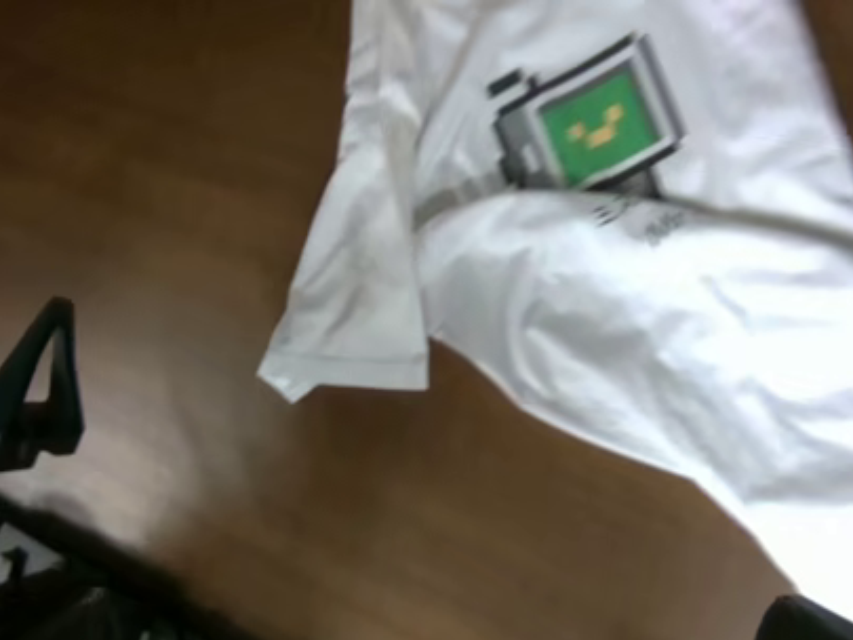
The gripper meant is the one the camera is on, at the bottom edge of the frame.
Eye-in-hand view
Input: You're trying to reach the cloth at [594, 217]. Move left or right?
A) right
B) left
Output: A
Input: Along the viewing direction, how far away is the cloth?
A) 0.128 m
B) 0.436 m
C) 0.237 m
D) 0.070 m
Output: B
